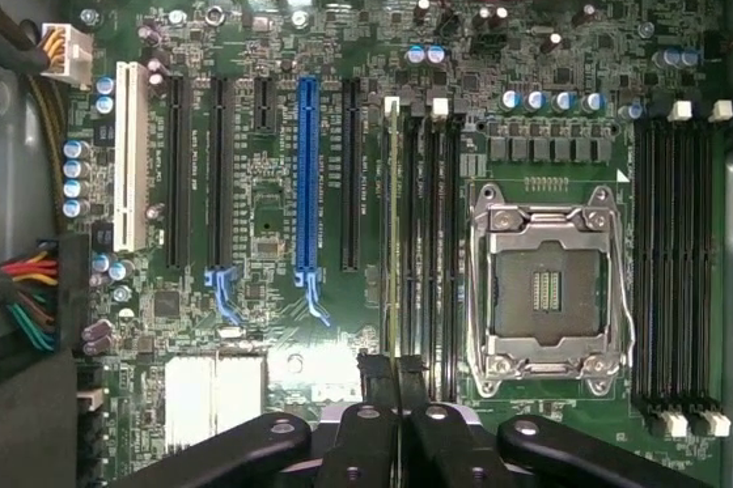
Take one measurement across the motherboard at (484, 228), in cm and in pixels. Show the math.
Physical span ≈ 32.2 cm
Endpoints: (71, 227), (720, 230)
Span in pixels = √((720 - 71)² + (230 - 227)²) = 649 px
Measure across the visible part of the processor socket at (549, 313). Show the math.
Physical span ≈ 8.4 cm
Endpoints: (549, 206), (549, 377)
Span in pixels = 377 - 206 = 171 px
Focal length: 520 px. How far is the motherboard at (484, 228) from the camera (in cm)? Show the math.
Depth = focal length × physical span / span in pixels = 520 × 32.2 / 649 = 25.8 cm
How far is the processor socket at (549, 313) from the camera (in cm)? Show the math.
Depth = focal length × physical span / span in pixels = 520 × 8.4 / 171 = 25.5 cm
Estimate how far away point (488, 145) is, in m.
0.255
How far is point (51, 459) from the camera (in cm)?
20.6
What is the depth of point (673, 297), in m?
0.256
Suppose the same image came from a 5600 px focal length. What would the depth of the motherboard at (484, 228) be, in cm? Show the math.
Depth = focal length × physical span / span in pixels = 5600 × 32.2 / 649 = 277.8 cm
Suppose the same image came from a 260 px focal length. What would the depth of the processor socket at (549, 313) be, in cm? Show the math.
Depth = focal length × physical span / span in pixels = 260 × 8.4 / 171 = 12.8 cm
